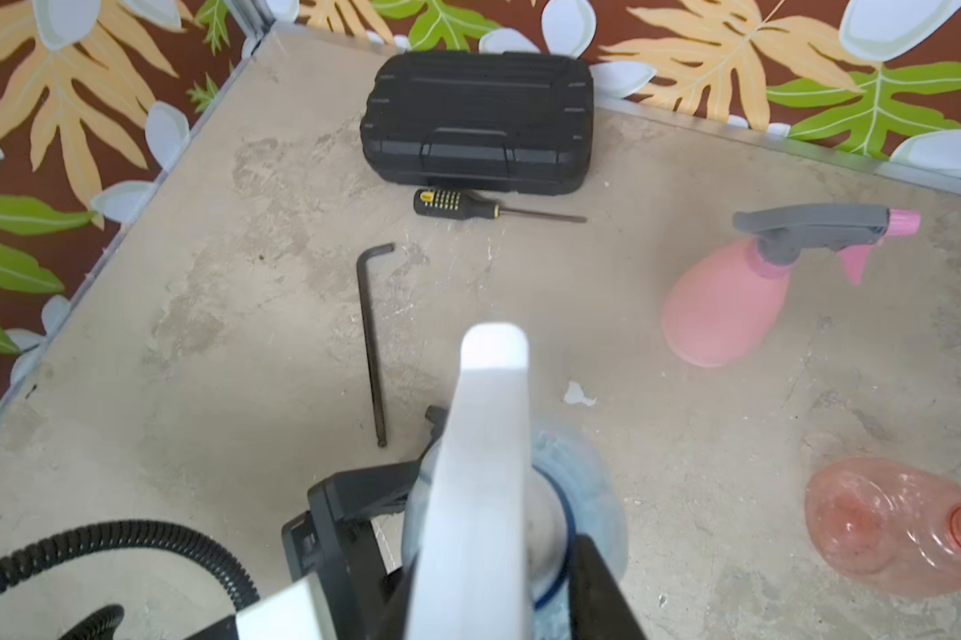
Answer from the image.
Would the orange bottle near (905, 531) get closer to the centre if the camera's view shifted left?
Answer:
no
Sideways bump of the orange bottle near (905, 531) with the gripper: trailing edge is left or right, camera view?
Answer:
left
